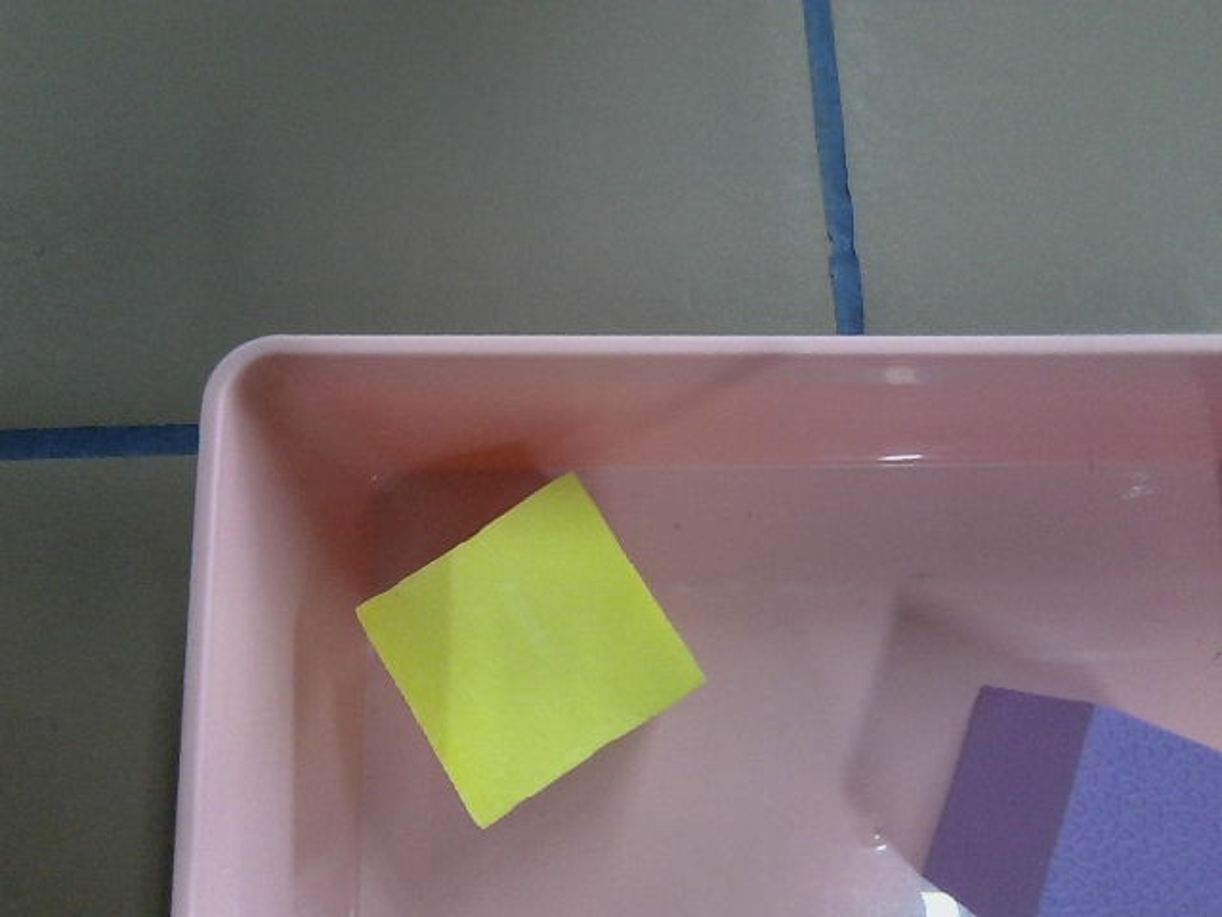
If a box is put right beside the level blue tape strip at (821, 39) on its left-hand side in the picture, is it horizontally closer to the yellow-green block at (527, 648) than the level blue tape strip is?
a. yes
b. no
a
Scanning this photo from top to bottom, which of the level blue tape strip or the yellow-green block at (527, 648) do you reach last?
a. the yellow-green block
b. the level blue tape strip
a
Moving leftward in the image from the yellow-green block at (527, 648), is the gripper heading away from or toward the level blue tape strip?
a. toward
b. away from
b
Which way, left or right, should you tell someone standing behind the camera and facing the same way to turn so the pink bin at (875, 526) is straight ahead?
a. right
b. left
a
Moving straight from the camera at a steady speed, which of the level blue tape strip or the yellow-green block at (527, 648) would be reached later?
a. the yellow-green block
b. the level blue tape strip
b
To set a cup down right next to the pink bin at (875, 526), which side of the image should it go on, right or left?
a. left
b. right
b
